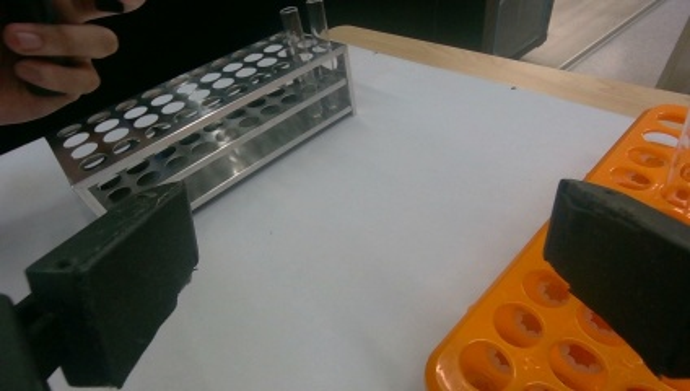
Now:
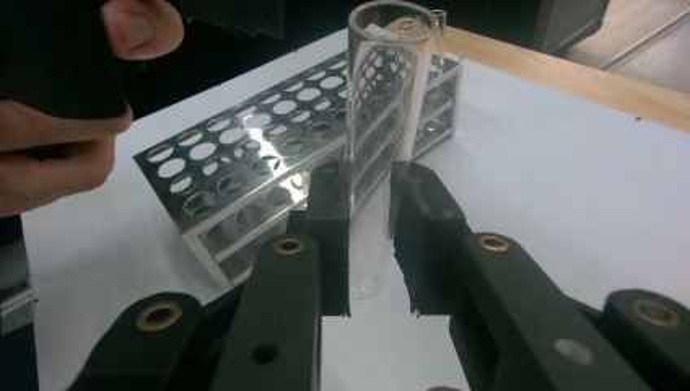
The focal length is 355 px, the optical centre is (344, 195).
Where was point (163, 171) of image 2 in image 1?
[68, 143]
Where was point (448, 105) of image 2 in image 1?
[341, 83]
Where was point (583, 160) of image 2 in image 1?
[461, 123]
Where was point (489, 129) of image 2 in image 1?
[387, 106]
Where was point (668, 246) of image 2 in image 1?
[515, 181]
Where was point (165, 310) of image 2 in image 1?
on the gripper
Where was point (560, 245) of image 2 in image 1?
[428, 188]
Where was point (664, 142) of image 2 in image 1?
[530, 104]
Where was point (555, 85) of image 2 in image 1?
[457, 70]
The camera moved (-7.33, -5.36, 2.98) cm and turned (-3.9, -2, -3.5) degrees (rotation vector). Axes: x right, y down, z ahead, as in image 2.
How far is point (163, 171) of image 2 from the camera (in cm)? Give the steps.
Same point in image 1: (68, 143)
Lens distortion: small
Corrected for the turn = (68, 143) rotated by (3.9, 2, 3.5) degrees = (88, 103)
Parallax in x = 88 - 163 = -75 px
Pixels from centre = 88 - 344 = -256 px
Depth = (focal length · move right - pixels from centre · move ahead) / parallax = (355 · (-7.33) - (-256) · 2.98) / (-75) = (-2602.15 - (-762.88)) / (-75) = -1839.27 / (-75) = 24.5 cm
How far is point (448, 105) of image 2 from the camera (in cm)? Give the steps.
Same point in image 1: (341, 83)
Lens distortion: small
Corrected for the turn = (341, 83) rotated by (3.9, 2, 3.5) degrees = (361, 56)
Parallax in x = 361 - 448 = -87 px
Pixels from centre = 361 - 344 = 17 px
Depth = (focal length · move right - pixels from centre · move ahead) / parallax = (355 · (-7.33) - 17 · 2.98) / (-87) = (-2602.15 - 50.66) / (-87) = -2652.81 / (-87) = 30.5 cm
